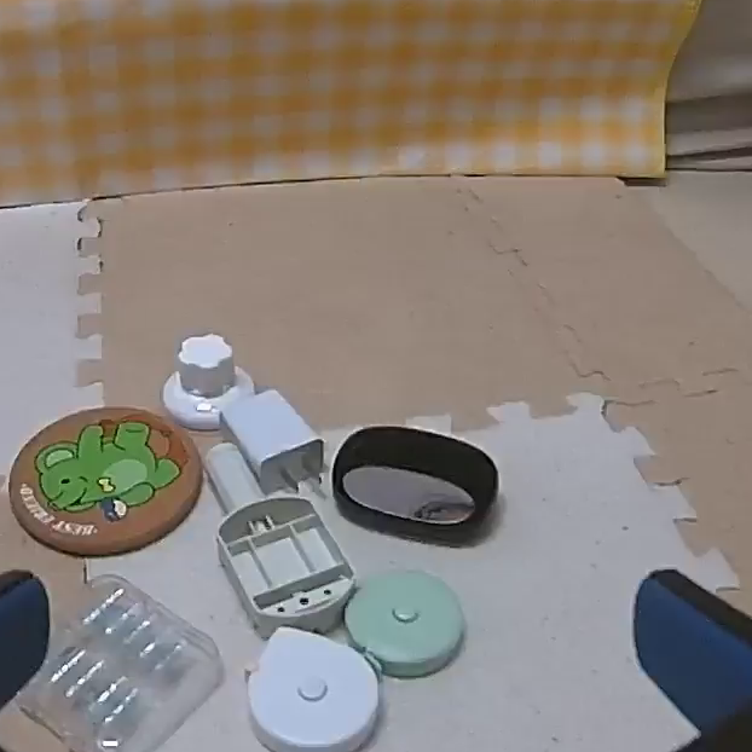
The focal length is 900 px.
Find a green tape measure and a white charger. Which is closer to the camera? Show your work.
Green tape measure: pixel (405, 623), depth ≈ 36.9 cm
White charger: pixel (276, 441), depth ≈ 44.2 cm
Comparison: 36.9 < 44.2
Closer to the camera: green tape measure
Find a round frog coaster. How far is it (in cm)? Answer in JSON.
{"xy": [106, 480], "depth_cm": 43.6}
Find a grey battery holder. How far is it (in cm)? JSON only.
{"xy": [288, 565], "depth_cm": 38.6}
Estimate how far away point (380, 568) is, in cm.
41.0
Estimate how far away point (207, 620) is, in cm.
38.2
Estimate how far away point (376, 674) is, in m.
0.359
